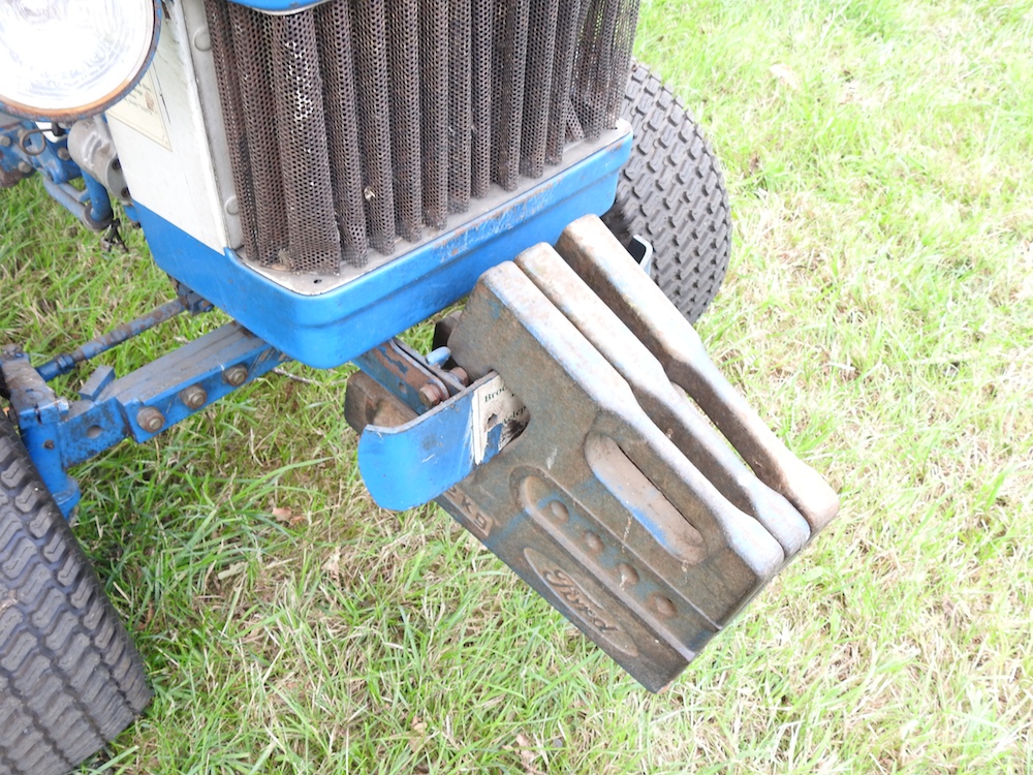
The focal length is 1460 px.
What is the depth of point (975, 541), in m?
1.73
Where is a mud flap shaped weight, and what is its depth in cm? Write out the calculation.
Location: (617, 457)
Opposite edges: (493, 271), (724, 622)
Apparent size = √((724 - 493)² + (622 - 271)²) = 420 px
True size ≈ 36.6 cm
Depth = focal length × true size / apparent size = 1460 × 36.6 / 420 = 127.2 cm
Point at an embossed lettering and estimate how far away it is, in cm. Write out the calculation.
Location: (580, 602)
Opposite edges: (525, 549), (635, 655)
Apparent size = √((635 - 525)² + (655 - 549)²) = 153 px
True size ≈ 14.2 cm
Depth = focal length × true size / apparent size = 1460 × 14.2 / 153 = 135.5 cm
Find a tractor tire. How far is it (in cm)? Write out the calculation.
Location: (672, 196)
Opposite edges: (639, 64), (697, 318)
Apparent size = √((697 - 639)² + (318 - 64)²) = 261 px
True size ≈ 30.4 cm
Depth = focal length × true size / apparent size = 1460 × 30.4 / 261 = 170.1 cm
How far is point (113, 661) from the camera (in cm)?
139.1
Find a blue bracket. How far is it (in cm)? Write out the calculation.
Location: (435, 446)
Opposite edges: (367, 484), (522, 405)
Apparent size = √((522 - 367)² + (484 - 405)²) = 174 px
True size ≈ 15.1 cm
Depth = focal length × true size / apparent size = 1460 × 15.1 / 174 = 126.7 cm
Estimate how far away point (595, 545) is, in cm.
130.6
